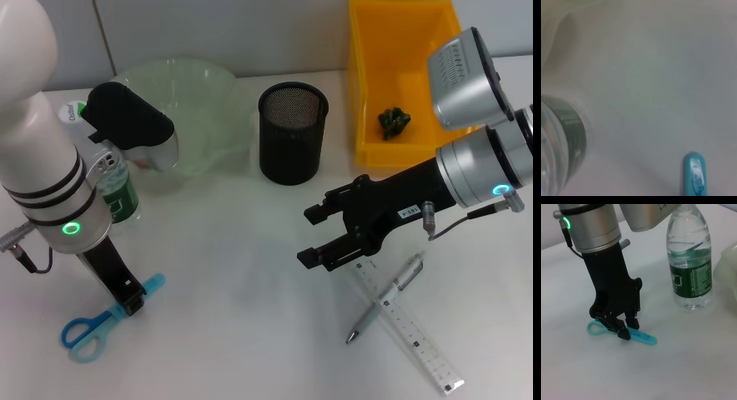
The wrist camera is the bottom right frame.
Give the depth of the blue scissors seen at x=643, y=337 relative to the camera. 360 millimeters
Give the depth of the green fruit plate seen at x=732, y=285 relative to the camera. 340 millimeters
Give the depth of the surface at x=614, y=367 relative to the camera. 336 millimeters
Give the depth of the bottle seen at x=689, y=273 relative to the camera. 343 millimeters
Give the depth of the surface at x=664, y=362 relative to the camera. 326 millimeters
